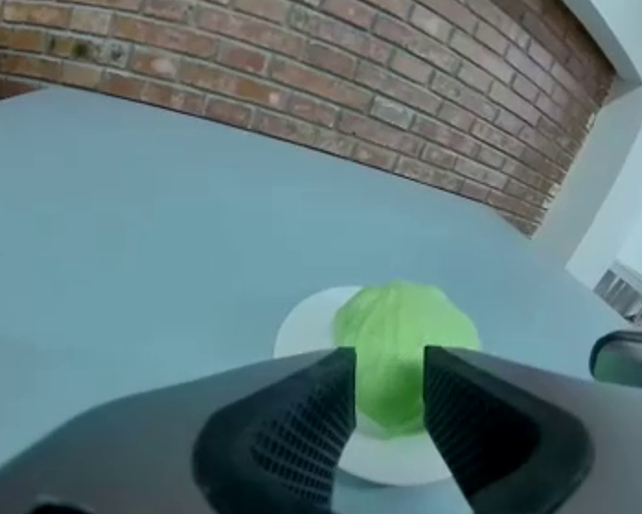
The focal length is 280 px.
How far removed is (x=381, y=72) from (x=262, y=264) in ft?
1.742

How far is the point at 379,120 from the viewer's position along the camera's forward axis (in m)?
0.593

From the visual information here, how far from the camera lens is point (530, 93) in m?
0.560

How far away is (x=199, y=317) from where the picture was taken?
0.189 m

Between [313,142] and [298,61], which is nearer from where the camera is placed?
[298,61]

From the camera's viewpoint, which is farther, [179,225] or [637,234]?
[637,234]

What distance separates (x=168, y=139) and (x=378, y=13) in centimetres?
48.6

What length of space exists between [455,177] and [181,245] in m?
0.716

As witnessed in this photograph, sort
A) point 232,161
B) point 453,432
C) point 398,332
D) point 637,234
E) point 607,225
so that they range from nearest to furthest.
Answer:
point 453,432 → point 398,332 → point 232,161 → point 607,225 → point 637,234

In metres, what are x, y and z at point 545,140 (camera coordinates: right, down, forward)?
(0.715, -0.367, 0.653)

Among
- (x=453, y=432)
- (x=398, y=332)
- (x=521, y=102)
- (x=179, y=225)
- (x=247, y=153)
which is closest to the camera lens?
(x=453, y=432)

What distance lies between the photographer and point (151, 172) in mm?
317

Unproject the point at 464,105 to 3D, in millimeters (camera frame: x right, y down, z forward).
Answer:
(360, -392, 583)

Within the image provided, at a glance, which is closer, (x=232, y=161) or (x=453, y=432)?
(x=453, y=432)

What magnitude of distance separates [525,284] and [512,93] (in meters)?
0.576

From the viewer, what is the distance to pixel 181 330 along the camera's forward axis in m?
0.177

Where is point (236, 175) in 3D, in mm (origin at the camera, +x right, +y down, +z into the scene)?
(-120, -109, 380)

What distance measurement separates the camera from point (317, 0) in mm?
432

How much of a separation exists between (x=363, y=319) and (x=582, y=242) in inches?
40.97

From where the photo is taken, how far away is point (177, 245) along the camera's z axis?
238 mm

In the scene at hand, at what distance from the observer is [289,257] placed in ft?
0.896

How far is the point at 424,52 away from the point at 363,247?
521mm

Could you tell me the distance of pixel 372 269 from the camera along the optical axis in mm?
295
